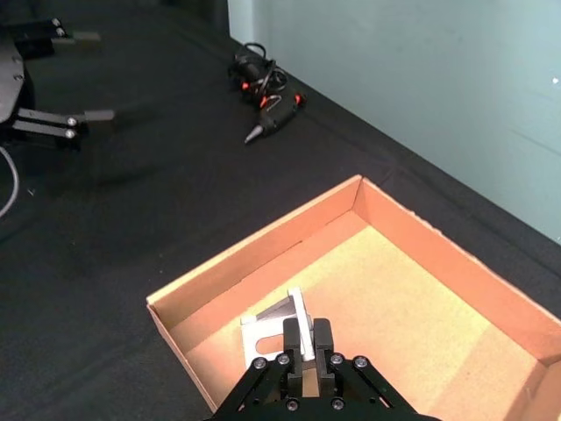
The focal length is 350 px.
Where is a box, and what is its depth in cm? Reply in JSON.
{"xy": [465, 346], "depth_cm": 24.7}
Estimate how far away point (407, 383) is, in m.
0.225
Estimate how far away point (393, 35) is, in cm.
65.3
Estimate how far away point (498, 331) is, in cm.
25.7
